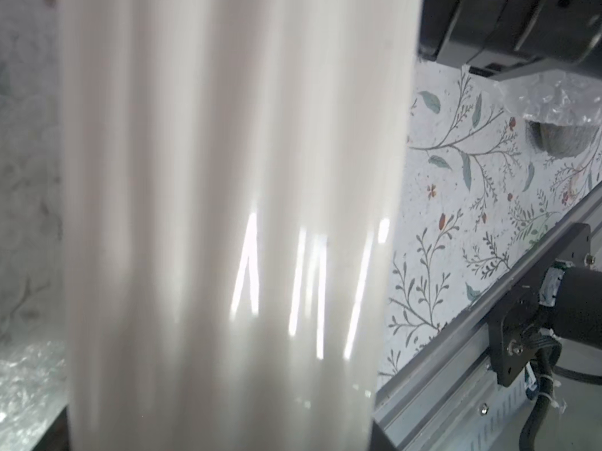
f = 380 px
Operator: Which of pixel (550, 261) and pixel (9, 158) is at the greater distance from the camera? Tell me briefly.
Robot: Looks like pixel (550, 261).
